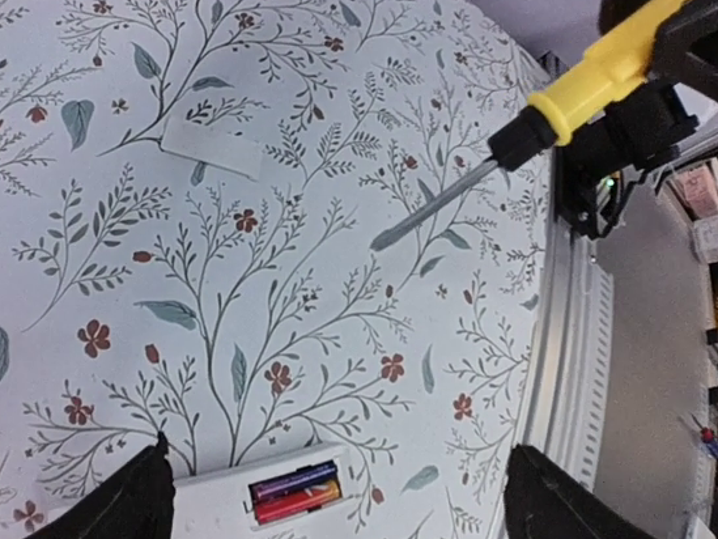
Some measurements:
Depth to pixel 604,310, please. Measure in cm. A rough figure will do.
Answer:
42
Nearer to camera: pixel 39,164, or pixel 377,533?
Answer:
pixel 39,164
Could you work out the distance between pixel 697,267 and pixel 377,533, in cm? A rough figure will do.
Answer:
79
